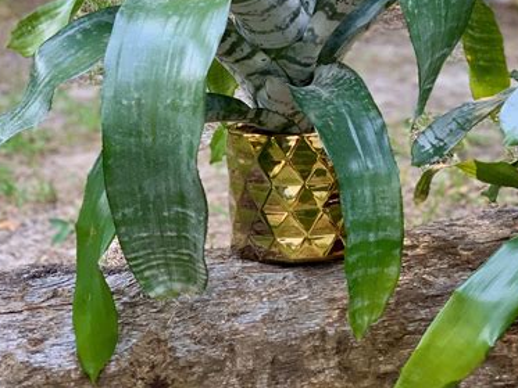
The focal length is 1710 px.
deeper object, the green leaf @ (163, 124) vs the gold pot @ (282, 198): gold pot
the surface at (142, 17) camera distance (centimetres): 156
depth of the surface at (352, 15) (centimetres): 183
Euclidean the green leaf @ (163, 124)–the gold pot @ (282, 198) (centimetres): 33
